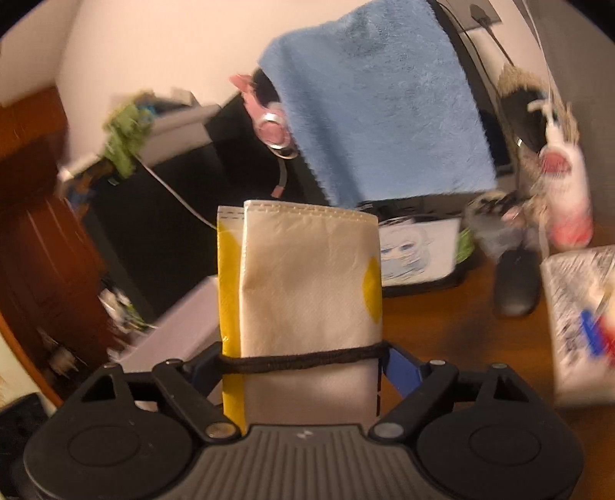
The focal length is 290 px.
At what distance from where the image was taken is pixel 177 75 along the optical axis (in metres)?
0.701

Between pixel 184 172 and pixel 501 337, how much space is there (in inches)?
27.45

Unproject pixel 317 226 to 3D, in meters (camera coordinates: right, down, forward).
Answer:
(0.005, -0.023, 0.124)

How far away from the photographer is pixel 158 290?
1.819 ft

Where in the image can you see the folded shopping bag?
[303, 280]

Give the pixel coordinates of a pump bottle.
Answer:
(565, 192)

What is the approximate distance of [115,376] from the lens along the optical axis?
7.2 cm

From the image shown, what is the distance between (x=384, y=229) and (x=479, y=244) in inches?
7.60

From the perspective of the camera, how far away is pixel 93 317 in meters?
1.879

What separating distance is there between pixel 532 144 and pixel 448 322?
37.5cm

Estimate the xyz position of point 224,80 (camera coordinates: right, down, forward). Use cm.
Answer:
(-23.6, -57.1, 64.8)

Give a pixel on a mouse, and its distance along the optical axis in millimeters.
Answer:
[515,289], 257 millimeters

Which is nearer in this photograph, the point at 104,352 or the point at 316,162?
the point at 316,162

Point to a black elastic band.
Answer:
(300,359)

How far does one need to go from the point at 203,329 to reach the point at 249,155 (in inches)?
15.61

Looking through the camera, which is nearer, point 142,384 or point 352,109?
point 142,384

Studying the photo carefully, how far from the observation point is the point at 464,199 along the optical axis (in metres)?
0.462

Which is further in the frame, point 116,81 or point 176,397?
point 116,81

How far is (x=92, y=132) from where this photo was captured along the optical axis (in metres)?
1.150

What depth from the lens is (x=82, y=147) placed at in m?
1.305

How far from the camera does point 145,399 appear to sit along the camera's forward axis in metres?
0.072
